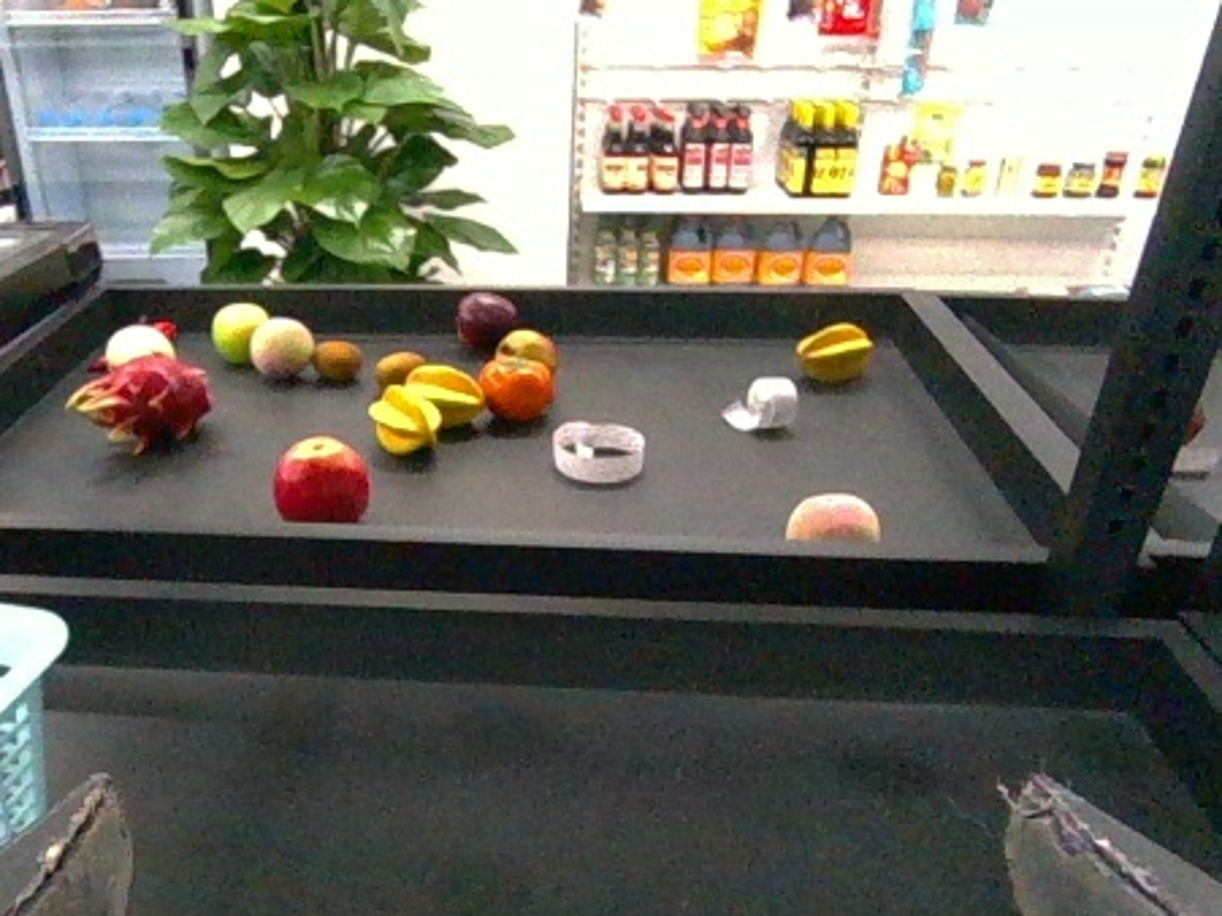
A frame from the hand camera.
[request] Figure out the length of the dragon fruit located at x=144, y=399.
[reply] 5.1 in
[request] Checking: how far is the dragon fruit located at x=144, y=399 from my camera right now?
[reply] 47.4 in
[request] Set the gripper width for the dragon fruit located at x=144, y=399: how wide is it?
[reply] 3.5 in
